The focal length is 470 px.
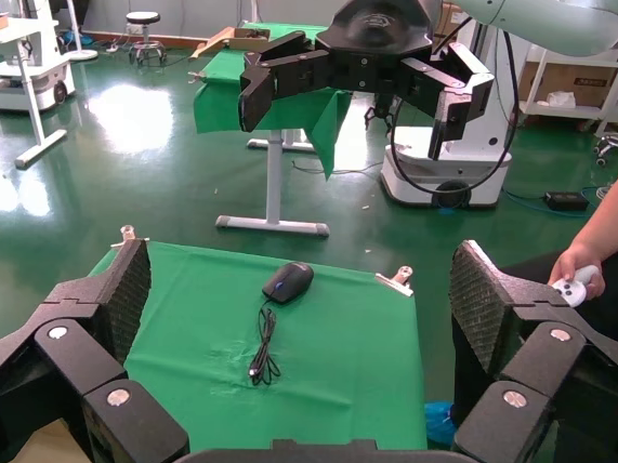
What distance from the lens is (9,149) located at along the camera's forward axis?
2.94m

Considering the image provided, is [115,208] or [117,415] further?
[115,208]

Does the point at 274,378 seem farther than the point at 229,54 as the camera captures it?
No

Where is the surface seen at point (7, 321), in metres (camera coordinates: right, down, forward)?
(-1.166, 0.350, 1.722)

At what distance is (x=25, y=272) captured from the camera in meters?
1.97

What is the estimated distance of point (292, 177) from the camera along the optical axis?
9.302 feet

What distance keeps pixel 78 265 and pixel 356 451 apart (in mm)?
2232

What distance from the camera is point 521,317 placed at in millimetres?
118

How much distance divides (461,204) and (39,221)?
2.26 metres

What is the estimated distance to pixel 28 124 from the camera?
10.838ft

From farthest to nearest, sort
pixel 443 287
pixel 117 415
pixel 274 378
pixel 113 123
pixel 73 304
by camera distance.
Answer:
pixel 113 123
pixel 443 287
pixel 274 378
pixel 73 304
pixel 117 415

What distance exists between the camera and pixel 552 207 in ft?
9.12

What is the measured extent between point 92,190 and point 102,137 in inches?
30.01

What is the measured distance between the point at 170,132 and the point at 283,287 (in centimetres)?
279.6

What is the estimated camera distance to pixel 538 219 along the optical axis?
8.758ft

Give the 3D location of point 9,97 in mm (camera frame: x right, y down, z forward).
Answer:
(-2348, -1048, 3488)

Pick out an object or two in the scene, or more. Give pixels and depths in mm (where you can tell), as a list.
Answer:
- mouse (289, 282): 845 mm
- thin black cable (262, 346)

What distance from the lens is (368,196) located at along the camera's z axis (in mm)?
2723
